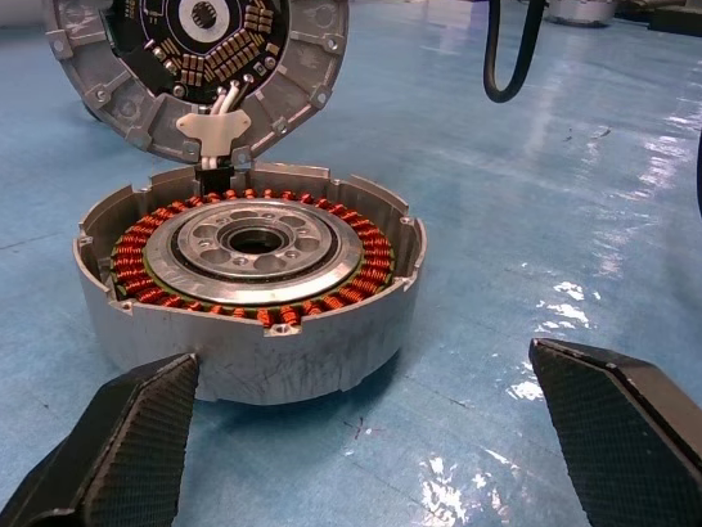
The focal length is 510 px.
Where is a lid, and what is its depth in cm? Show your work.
Position in the image: (149, 53)
Edge pixels: (67, 73), (337, 73)
Span in the image = 337 - 67 = 270 px
Actual span ≈ 8.0 cm
Depth = focal length * actual span / span in the image = 510 * 8.0 / 270 = 15.1 cm
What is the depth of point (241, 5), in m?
0.150
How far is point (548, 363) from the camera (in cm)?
9.8
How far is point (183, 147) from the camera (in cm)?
15.8
